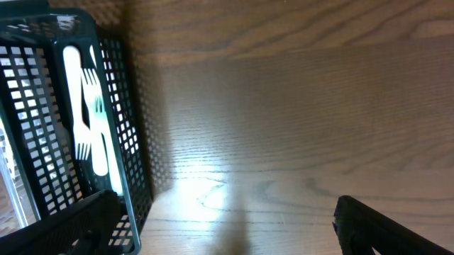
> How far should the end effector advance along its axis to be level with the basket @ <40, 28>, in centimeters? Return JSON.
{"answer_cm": 20.0}
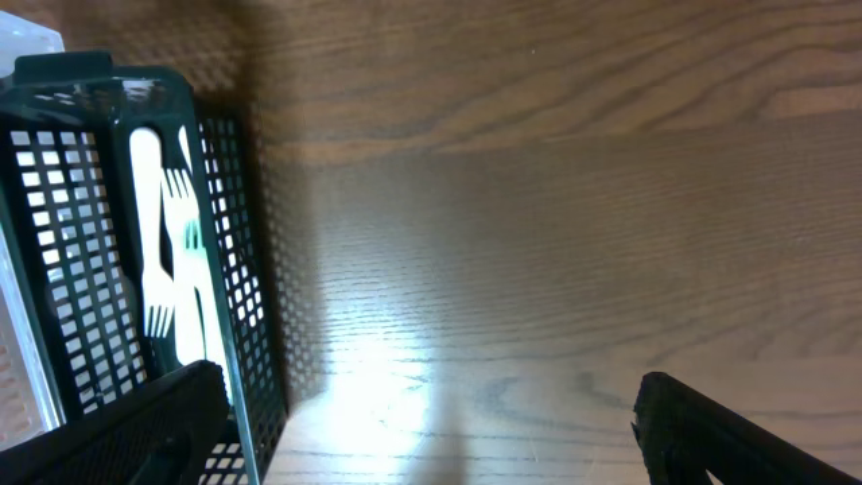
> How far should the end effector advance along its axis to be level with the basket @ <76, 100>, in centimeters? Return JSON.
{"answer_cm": 20.0}
